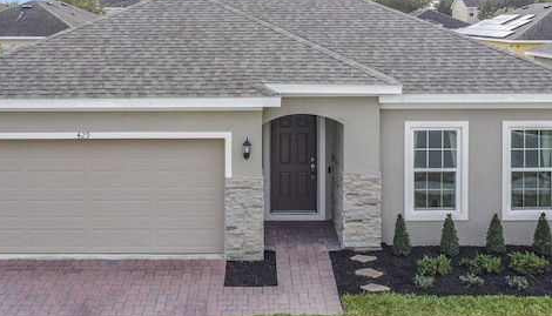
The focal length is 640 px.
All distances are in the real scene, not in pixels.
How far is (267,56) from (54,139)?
13.3 ft

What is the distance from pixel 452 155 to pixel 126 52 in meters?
6.34

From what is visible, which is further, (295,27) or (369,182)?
(295,27)

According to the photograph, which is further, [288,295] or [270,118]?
[270,118]

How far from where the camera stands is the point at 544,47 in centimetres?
2976

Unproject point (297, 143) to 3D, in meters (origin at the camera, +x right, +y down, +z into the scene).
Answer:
(0.45, -0.29, 13.59)

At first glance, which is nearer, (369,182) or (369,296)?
(369,296)

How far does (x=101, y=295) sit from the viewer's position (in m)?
9.43

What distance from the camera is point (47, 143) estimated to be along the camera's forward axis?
11.0 metres

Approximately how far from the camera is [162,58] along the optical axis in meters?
11.8

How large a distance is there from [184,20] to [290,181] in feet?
13.1

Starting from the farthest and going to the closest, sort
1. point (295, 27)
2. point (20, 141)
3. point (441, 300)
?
point (295, 27) → point (20, 141) → point (441, 300)

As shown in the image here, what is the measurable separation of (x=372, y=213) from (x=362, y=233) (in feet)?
1.33

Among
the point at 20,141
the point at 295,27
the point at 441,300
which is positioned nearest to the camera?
the point at 441,300

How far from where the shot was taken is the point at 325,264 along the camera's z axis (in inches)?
428

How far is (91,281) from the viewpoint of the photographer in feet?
32.7

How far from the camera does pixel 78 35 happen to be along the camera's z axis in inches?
494

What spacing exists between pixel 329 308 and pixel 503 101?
517 cm

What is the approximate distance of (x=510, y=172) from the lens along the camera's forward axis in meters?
12.0

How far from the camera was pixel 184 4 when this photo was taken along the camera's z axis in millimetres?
13940

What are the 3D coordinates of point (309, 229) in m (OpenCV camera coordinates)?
(0.67, 1.44, 12.98)

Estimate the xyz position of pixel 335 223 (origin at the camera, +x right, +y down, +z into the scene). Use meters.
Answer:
(1.18, 1.32, 12.90)

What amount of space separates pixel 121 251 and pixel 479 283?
594cm
